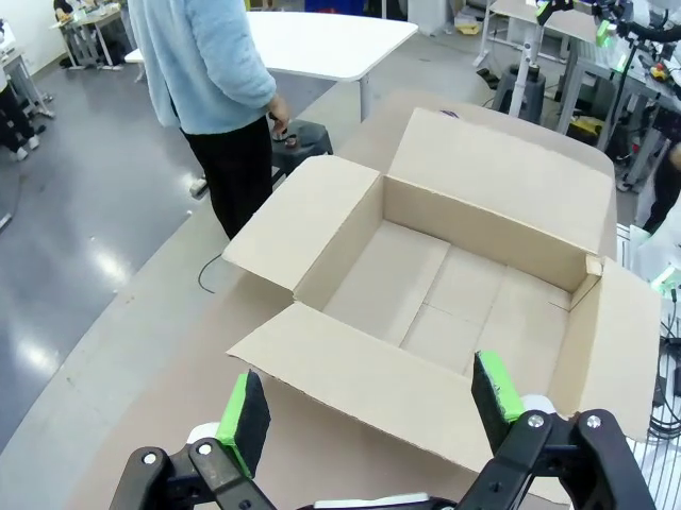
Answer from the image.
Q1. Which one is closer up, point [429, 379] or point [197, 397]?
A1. Point [429, 379].

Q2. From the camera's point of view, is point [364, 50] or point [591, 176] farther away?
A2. Point [364, 50].

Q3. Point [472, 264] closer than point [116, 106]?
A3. Yep.

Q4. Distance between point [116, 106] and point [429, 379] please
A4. ~3649 millimetres.

